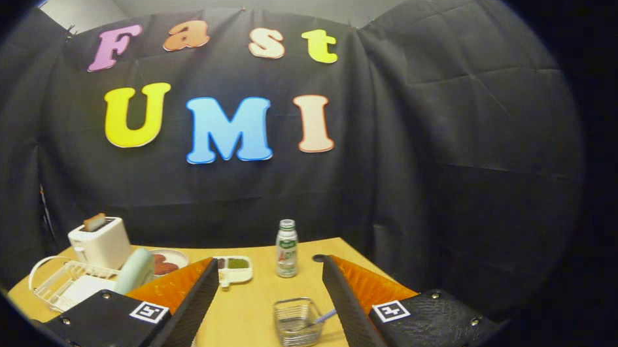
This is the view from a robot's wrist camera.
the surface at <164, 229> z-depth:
66.8 cm
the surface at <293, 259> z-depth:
51.3 cm
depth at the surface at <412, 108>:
81.8 cm
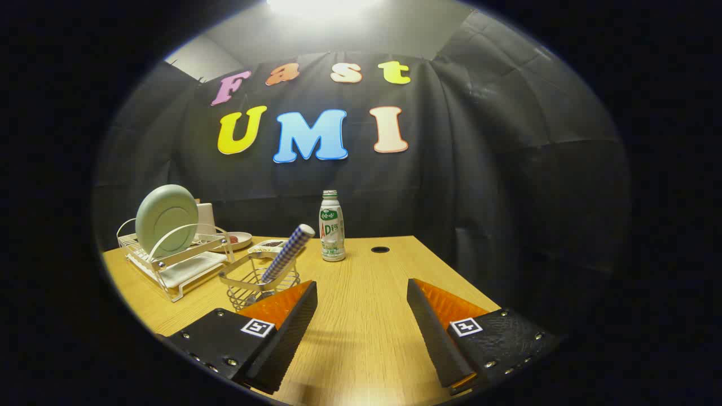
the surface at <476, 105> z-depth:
55.0 cm
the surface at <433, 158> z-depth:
79.4 cm
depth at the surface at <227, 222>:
70.4 cm
